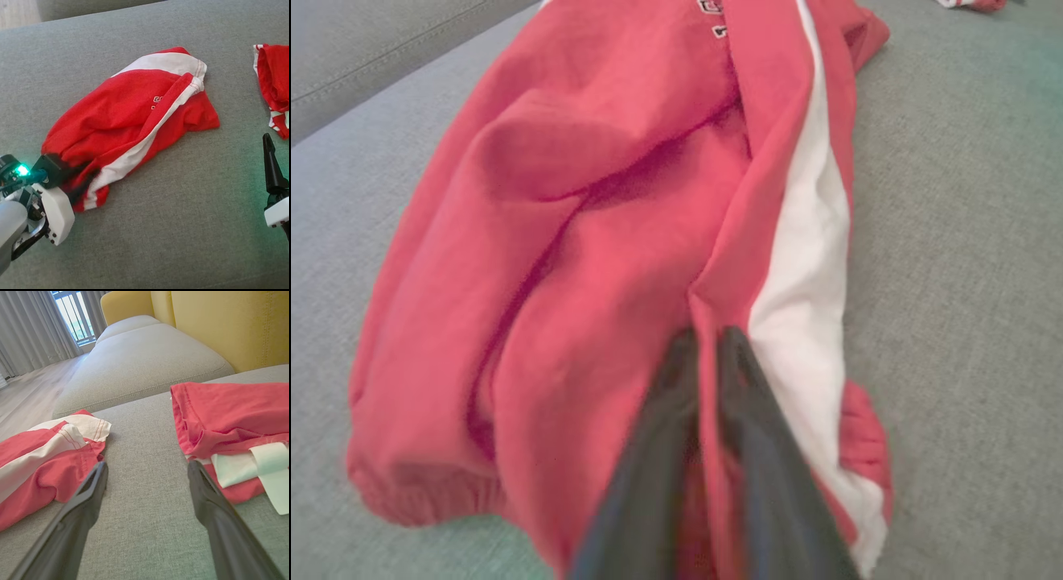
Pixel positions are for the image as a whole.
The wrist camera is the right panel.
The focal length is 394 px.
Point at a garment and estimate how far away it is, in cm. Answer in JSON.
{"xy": [579, 241], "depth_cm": 10.9}
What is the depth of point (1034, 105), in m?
0.193
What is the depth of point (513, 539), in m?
0.098
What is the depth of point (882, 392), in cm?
11.8
